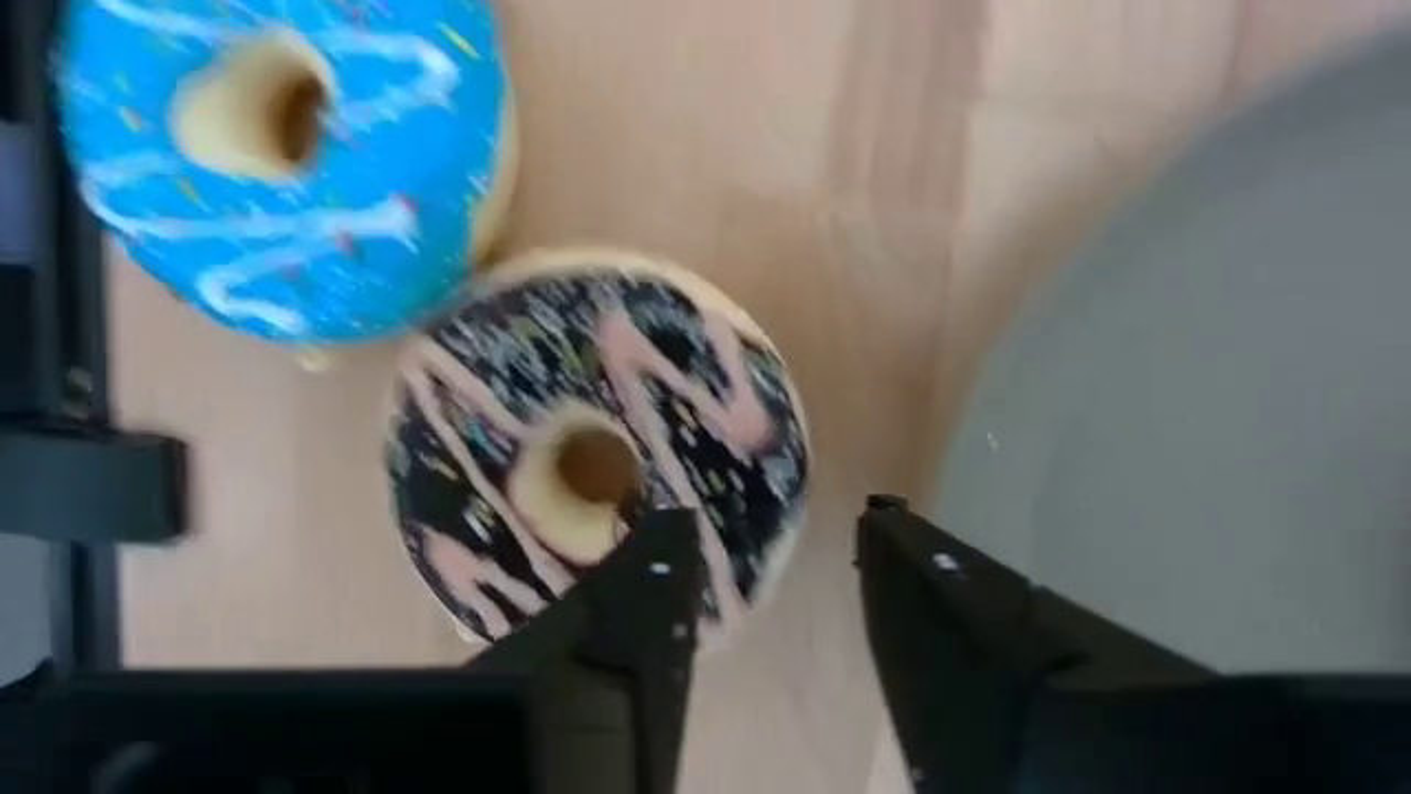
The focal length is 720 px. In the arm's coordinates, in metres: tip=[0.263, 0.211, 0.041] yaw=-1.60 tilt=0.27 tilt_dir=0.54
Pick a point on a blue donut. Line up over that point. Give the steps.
Blue donut: pixel (378, 144)
Spot straight below the gripper: (783, 493)
Gap right in the picture ≈ -0.071 m
Gap up in the picture ≈ 0.060 m
Picture right, in the arm's axes = (cos(yaw), sin(yaw)) = (cos(-1.60), sin(-1.60)) = (-0.029, -1.000)
Picture up, in the arm's axes = (-sin(yaw), cos(yaw)) = (1.000, -0.029)
Move = gap right × picture right + gap up × picture up = -0.071 × (-0.029, -1.000) + 0.060 × (1.000, -0.029) = (0.062, 0.069) m
Goal = tip + move = (0.263, 0.211) + (0.062, 0.069) = (0.325, 0.280) m
Length of the move = √(0.062² + 0.069²) = 0.093 m
Lined up before the move (within 0.02 m)? 0.093 ≥ 0.02, so no
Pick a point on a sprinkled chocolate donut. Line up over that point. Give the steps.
Sprinkled chocolate donut: pixel (477, 477)
Spot straight below the gripper: (783, 493)
Gap right in the picture ≈ -0.056 m
Gap up in the picture ≈ 0.001 m
Picture right, in the arm's axes = (cos(yaw), sin(yaw)) = (cos(-1.60), sin(-1.60)) = (-0.029, -1.000)
Picture up, in the arm's axes = (-sin(yaw), cos(yaw)) = (1.000, -0.029)
Move = gap right × picture right + gap up × picture up = -0.056 × (-0.029, -1.000) + 0.001 × (1.000, -0.029) = (0.003, 0.056) m
Goal = tip + move = (0.263, 0.211) + (0.003, 0.056) = (0.266, 0.267) m
Length of the move = √(0.003² + 0.056²) = 0.056 m
Lined up before the move (within 0.02 m)? 0.056 ≥ 0.02, so no
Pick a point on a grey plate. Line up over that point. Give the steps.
Grey plate: pixel (1213, 331)
Spot straight below the gripper: (783, 493)
Gap right in the picture ≈ 0.080 m
Gap up in the picture ≈ 0.027 m
Picture right, in the arm's axes = (cos(yaw), sin(yaw)) = (cos(-1.60), sin(-1.60)) = (-0.029, -1.000)
Picture up, in the arm's axes = (-sin(yaw), cos(yaw)) = (1.000, -0.029)
Move = gap right × picture right + gap up × picture up = 0.080 × (-0.029, -1.000) + 0.027 × (1.000, -0.029) = (0.025, -0.081) m
Goal = tip + move = (0.263, 0.211) + (0.025, -0.081) = (0.288, 0.130) m
Length of the move = √(0.025² + (-0.081)²) = 0.085 m
Lined up before the move (within 0.02 m)? 0.085 ≥ 0.02, so no
